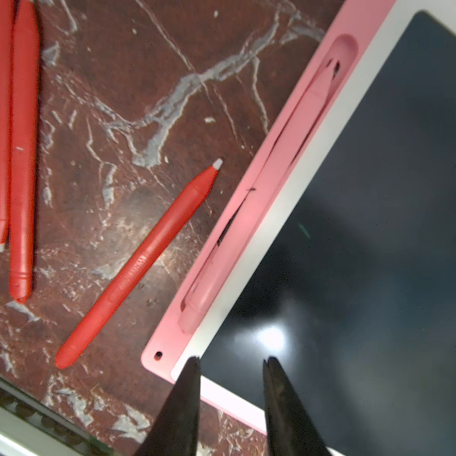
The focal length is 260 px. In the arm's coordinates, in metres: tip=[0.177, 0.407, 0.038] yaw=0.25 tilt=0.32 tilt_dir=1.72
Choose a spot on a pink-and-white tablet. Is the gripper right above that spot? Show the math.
Pink-and-white tablet: pixel (425, 236)
Going straight down, the gripper lands at: (230, 335)
Gap right in the picture ≈ 0.084 m
Gap up in the picture ≈ 0.045 m
Picture right, in the arm's axes = (cos(yaw), sin(yaw)) = (cos(0.25), sin(0.25)) = (0.969, 0.247)
Picture up, in the arm's axes = (-sin(yaw), cos(yaw)) = (-0.247, 0.969)
Move = gap right × picture right + gap up × picture up = 0.084 × (0.969, 0.247) + 0.045 × (-0.247, 0.969) = (0.070, 0.064) m
New position = tip + move = (0.177, 0.407) + (0.070, 0.064) = (0.247, 0.471) m
Length of the move = √(0.070² + 0.064²) = 0.095 m
Lined up (within 0.02 m)? 0.095 ≥ 0.02, so no
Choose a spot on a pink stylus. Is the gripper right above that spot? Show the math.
Pink stylus: pixel (260, 189)
Going straight down, the gripper lands at: (230, 335)
Gap right in the picture ≈ 0.012 m
Gap up in the picture ≈ 0.062 m
Picture right, in the arm's axes = (cos(yaw), sin(yaw)) = (cos(0.25), sin(0.25)) = (0.969, 0.247)
Picture up, in the arm's axes = (-sin(yaw), cos(yaw)) = (-0.247, 0.969)
Move = gap right × picture right + gap up × picture up = 0.012 × (0.969, 0.247) + 0.062 × (-0.247, 0.969) = (-0.004, 0.063) m
New position = tip + move = (0.177, 0.407) + (-0.004, 0.063) = (0.173, 0.470) m
Length of the move = √((-0.004)² + 0.063²) = 0.063 m
Lined up (within 0.02 m)? 0.063 ≥ 0.02, so no
